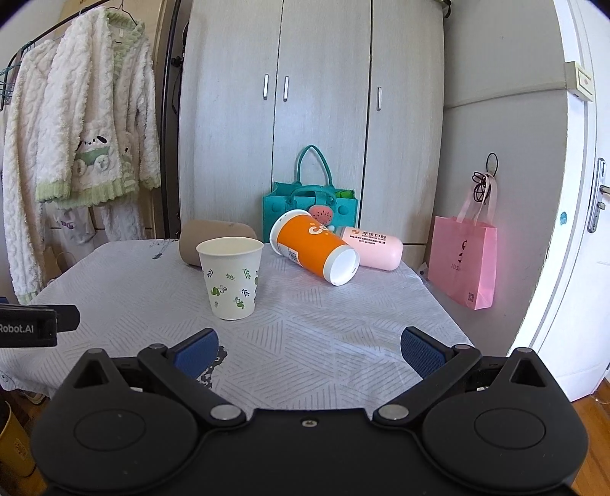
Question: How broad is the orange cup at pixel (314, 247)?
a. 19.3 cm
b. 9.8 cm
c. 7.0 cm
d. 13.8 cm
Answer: c

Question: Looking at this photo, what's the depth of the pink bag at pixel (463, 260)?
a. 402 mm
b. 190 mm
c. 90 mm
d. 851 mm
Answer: d

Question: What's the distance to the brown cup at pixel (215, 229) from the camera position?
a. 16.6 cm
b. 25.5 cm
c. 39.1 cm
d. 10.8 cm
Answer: c

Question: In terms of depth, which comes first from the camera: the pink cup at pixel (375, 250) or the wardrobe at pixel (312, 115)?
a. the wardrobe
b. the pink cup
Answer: b

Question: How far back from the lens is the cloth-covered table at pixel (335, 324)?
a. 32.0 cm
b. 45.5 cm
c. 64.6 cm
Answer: a

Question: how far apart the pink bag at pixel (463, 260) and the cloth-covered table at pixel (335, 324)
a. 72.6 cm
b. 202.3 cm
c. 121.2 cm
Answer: a

